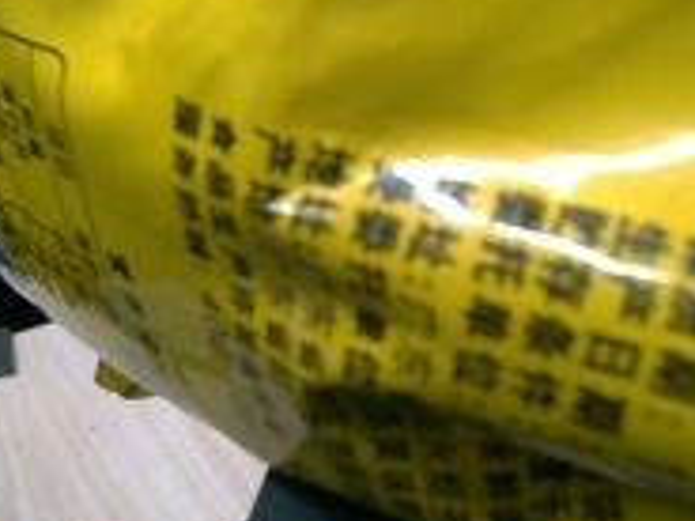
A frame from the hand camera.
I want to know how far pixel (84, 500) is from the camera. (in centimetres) 29 cm, roughly.
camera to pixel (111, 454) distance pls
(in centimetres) Close to 31 cm.
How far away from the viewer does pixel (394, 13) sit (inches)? Approximately 2 in.
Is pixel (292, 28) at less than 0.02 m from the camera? no
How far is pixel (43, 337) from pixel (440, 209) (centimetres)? I get 38 cm.
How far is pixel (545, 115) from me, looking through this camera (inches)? Roughly 2 in from the viewpoint.
